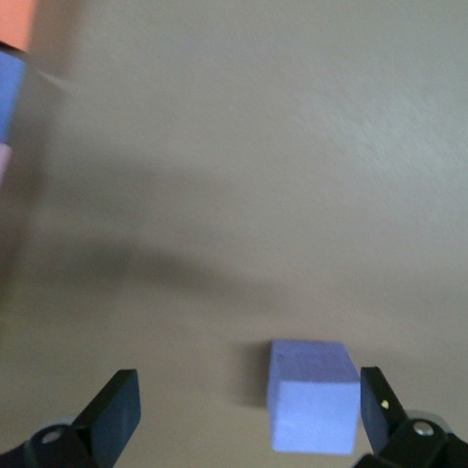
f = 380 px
Input: How far in the gripper's pointing direction does the purple-blue block seen at (313, 392) lie beyond the fingertips (millimeters)? Just the number.
Output: 93
Input: How far in the gripper's pointing direction does the orange block seen at (5, 19) lie beyond the fingertips (millimeters)? Just the number.
Output: 89
Input: Say whether the arm needs to shift left or right to align with the purple-blue block seen at (313, 392).
Output: right
Input: in gripper frame, up/down to the purple-blue block seen at (313, 392) (millimeters)?
Output: down 61
Input: Tell me which way, left or right, the TCP should go for the orange block seen at (5, 19).
Output: left
Input: In the gripper's frame of reference, is the orange block seen at (5, 19) up or down from the jaws' axis, and how much (millimeters)?
Output: up 183
